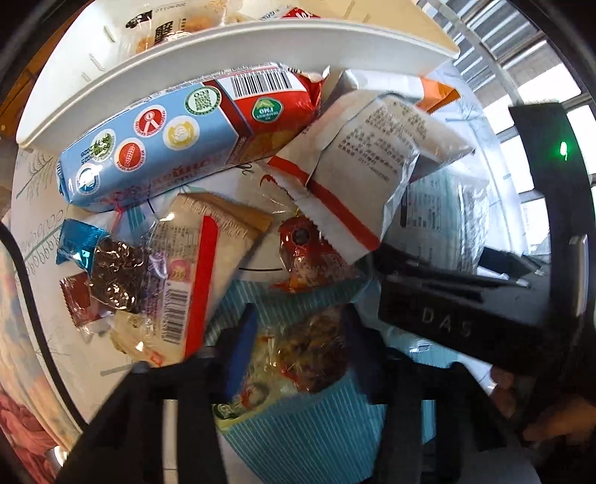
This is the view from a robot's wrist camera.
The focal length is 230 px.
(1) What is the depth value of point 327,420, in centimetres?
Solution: It's roughly 14.7 cm from the lens.
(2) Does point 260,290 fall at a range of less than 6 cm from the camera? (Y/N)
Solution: N
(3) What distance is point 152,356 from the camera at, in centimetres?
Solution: Its depth is about 11.8 cm.
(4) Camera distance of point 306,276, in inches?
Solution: Approximately 5.5 in.
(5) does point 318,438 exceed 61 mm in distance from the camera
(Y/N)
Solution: Y
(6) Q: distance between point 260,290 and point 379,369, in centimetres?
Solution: Around 9.0 cm.
